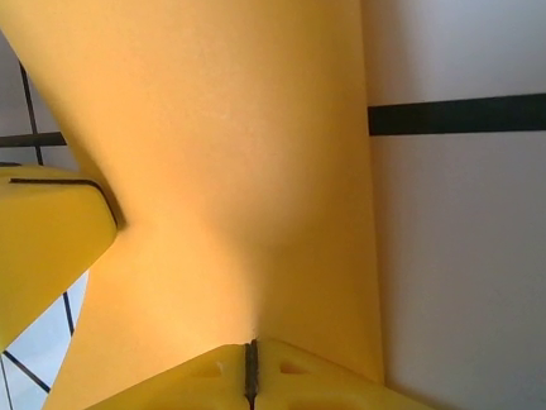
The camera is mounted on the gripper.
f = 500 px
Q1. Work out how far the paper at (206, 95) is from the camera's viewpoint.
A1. Depth: 84 mm.

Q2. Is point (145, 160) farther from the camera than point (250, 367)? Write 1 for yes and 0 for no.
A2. 1

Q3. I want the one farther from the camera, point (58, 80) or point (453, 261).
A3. Point (58, 80), it's more distant.

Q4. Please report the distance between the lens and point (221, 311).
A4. Somewhere near 99 mm.

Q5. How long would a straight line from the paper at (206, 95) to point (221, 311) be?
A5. About 43 mm, straight-line.

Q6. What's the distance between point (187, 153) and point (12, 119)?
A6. The distance is about 102 mm.

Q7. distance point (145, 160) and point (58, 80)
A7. About 34 mm.

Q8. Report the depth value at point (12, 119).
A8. It's about 161 mm away.

